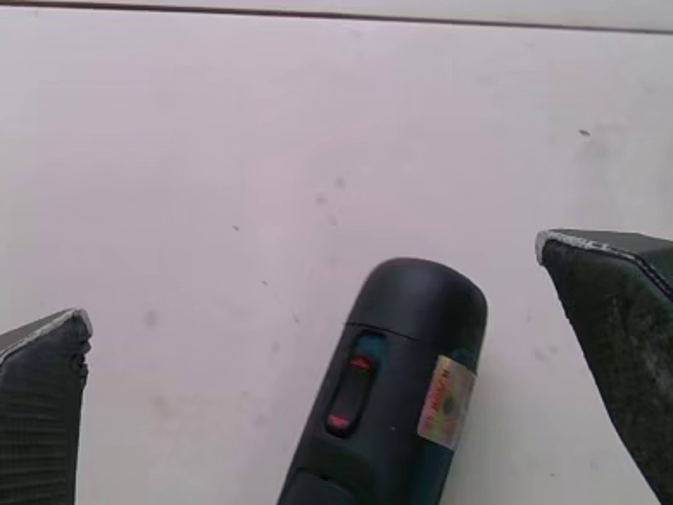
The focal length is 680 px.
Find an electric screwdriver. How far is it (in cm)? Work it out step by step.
Location: (371, 471)
Edge pixels: (308, 419), (448, 469)
Size in the image = √((448 - 308)² + (469 - 419)²) = 149 px
True size ≈ 3.3 cm
Distance from the camera = focal length · true size / size in the image = 680 · 3.3 / 149 = 15.1 cm
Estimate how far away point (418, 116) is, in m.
0.205
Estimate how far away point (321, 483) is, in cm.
14.5
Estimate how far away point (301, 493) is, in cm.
14.6
